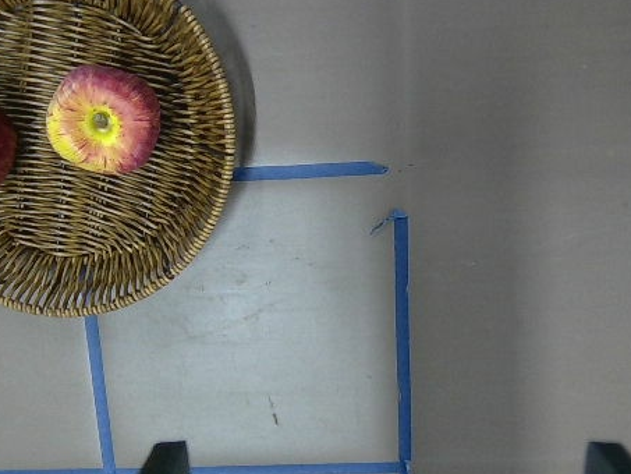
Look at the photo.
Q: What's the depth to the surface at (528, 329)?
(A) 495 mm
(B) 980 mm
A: (A) 495 mm
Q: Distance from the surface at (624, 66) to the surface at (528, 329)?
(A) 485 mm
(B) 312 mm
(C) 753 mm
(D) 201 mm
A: (D) 201 mm
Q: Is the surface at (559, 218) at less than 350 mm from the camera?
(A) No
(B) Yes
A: (A) No
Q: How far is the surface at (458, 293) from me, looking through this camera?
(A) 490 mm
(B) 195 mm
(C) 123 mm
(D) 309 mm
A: (A) 490 mm
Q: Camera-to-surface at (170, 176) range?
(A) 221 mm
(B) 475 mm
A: (B) 475 mm
